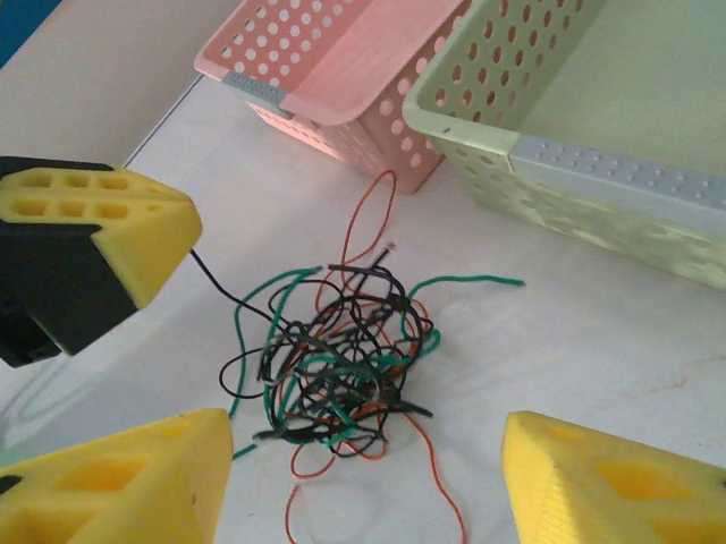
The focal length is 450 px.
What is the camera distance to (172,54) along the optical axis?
1.947 ft

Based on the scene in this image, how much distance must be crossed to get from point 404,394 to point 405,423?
0.014m

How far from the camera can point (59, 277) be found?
14.2cm

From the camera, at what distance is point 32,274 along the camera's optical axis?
138 mm

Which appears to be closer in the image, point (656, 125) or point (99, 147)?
point (656, 125)

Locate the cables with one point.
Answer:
[342,363]

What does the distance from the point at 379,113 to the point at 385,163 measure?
37 mm

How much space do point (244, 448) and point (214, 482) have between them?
0.193 metres

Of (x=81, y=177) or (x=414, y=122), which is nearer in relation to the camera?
(x=81, y=177)

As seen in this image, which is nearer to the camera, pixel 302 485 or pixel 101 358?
pixel 302 485

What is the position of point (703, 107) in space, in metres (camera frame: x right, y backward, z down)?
(0.171, -0.220, -0.082)

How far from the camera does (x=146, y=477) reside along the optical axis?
0.065 metres

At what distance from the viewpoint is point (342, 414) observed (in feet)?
0.722

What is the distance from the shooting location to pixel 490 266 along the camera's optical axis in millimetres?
240

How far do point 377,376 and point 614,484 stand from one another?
14.2cm

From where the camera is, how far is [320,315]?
0.273m

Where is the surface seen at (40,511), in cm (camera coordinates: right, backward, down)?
(-4.3, -5.9, 3.2)

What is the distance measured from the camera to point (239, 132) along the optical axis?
0.431 m
